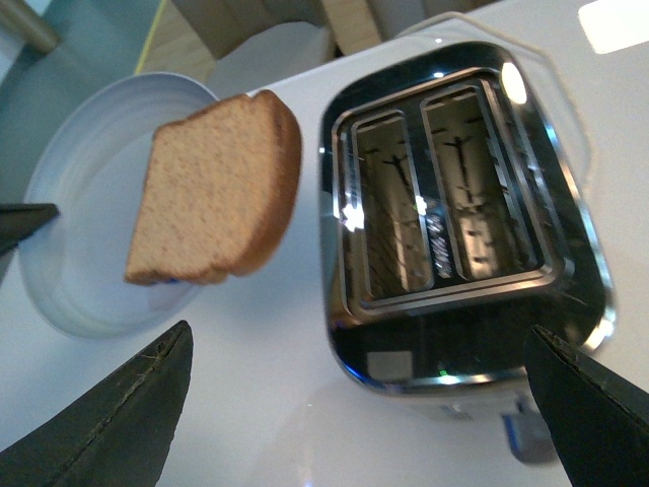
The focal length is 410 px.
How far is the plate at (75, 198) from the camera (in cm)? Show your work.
True span ≈ 19.9 cm
Opposite edges: (101, 336), (125, 79)
Span in pixels = √((125 - 101)² + (336 - 79)²) = 258 px
Distance = focal length · true span / span in pixels = 410 · 19.9 / 258 = 31.6 cm
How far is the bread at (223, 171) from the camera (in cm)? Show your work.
True span ≈ 11.7 cm
Opposite edges: (198, 284), (240, 95)
Span in pixels = √((240 - 198)² + (284 - 95)²) = 194 px
Distance = focal length · true span / span in pixels = 410 · 11.7 / 194 = 24.7 cm
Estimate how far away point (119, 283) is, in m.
0.294
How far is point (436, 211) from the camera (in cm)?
24.5
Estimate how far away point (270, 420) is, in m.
0.431
